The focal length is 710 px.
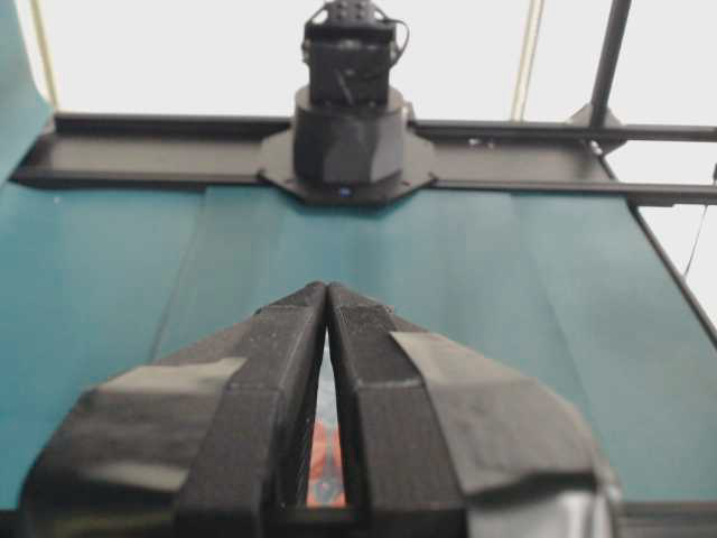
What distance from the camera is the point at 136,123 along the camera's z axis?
33.98 inches

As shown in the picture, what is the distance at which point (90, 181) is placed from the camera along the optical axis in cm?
73.2

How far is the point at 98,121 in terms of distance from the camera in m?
0.86

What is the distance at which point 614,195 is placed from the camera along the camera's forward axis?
75.3 centimetres

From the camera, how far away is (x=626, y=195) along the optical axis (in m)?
0.75
